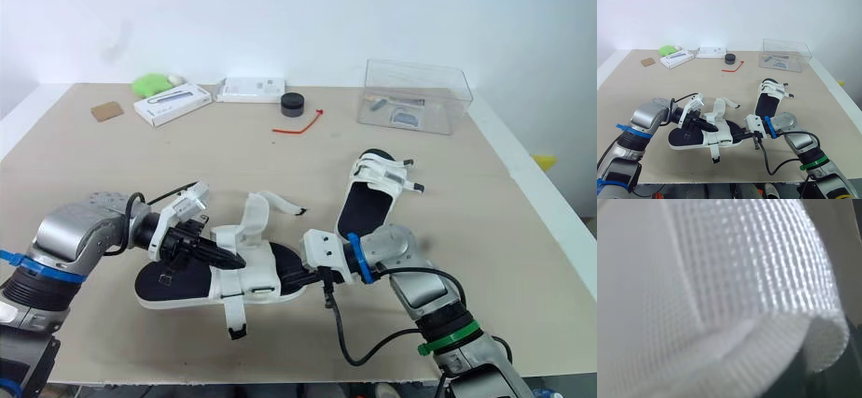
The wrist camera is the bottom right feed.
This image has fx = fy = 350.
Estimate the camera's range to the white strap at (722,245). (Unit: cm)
5.6 centimetres
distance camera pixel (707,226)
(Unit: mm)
57 millimetres
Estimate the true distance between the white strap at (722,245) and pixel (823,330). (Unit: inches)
0.9 inches
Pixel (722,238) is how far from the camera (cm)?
5.6 centimetres
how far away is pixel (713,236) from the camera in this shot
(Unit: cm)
5.7 centimetres
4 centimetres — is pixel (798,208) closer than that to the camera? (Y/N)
N
